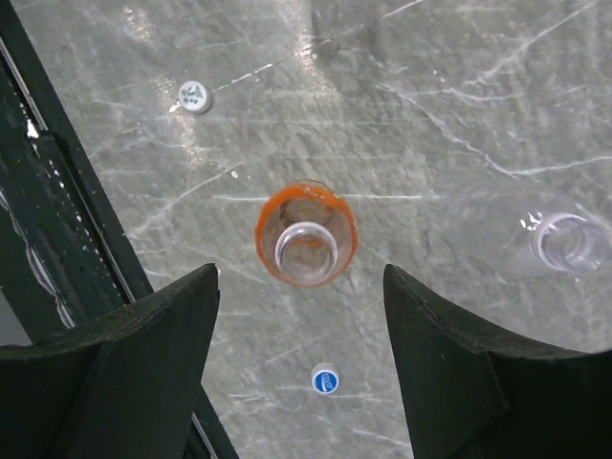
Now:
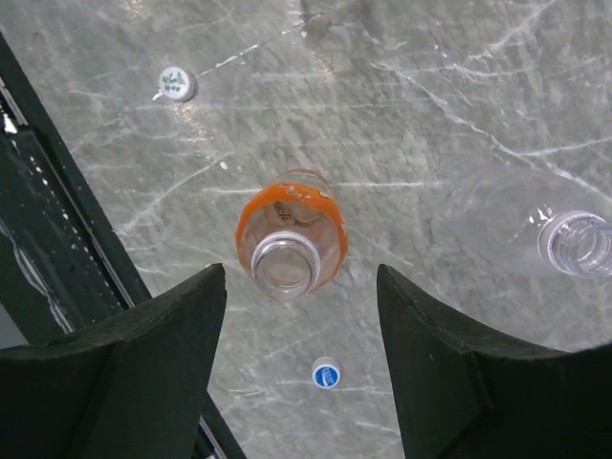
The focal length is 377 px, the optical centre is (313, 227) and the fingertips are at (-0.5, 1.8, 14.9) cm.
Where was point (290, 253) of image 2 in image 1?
[313, 240]
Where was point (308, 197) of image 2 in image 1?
[322, 197]
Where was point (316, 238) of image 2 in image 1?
[333, 231]
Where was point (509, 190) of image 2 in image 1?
[502, 198]
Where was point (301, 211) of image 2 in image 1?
[317, 208]
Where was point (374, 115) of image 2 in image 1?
[377, 132]
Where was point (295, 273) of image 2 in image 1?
[318, 257]
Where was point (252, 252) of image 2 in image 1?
[276, 241]
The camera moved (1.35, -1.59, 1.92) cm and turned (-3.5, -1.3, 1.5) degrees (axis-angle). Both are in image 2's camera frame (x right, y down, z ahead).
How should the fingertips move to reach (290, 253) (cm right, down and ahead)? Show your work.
Same point in image 1: (313, 240)
Lens distortion: small
With the camera's turn undone = (313, 240) rotated by (3.5, 1.3, -1.5) degrees = (322, 217)
Parallax in y = 217 - 253 = -36 px
Pixels from centre = 217 - 227 = -10 px
Depth = (focal length · move down - pixels from centre · move ahead) / parallax = (377 · (-1.59) - (-10) · 1.92) / (-36) = (-599.43 - (-19.2)) / (-36) = -580.23 / (-36) = 16.1 cm
Right of the camera = (x - centre x) · depth / focal length = (290 - 313) · 16.1 / 377 = -1.0 cm
Down from the camera = (y - centre y) · depth / focal length = (253 - 227) · 16.1 / 377 = 1.1 cm
From the fingertips = (right, down, depth) - fingertips = (-1.0, 1.1, 16.1) - (-0.5, 1.8, 14.9) = (-0.5, -0.7, 1.2) cm
Between the fingers? maybe
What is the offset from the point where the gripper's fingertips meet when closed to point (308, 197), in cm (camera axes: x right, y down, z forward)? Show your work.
Same point in image 1: (322, 197)
Lens distortion: small
With the camera's turn undone = (322, 197) rotated by (3.5, 1.3, -1.5) degrees = (330, 173)
Parallax in y = 173 - 197 = -24 px
Pixels from centre = 173 - 227 = -54 px
Depth = (focal length · move down - pixels from centre · move ahead) / parallax = (377 · (-1.59) - (-54) · 1.92) / (-24) = (-599.43 - (-103.68)) / (-24) = -495.75 / (-24) = 20.7 cm
Right of the camera = (x - centre x) · depth / focal length = (308 - 313) · 20.7 / 377 = -0.3 cm
Down from the camera = (y - centre y) · depth / focal length = (197 - 227) · 20.7 / 377 = -1.6 cm
From the fingertips = (right, down, depth) - fingertips = (-0.3, -1.6, 20.7) - (-0.5, 1.8, 14.9) = (0.2, -3.4, 5.8) cm
Between the fingers? no
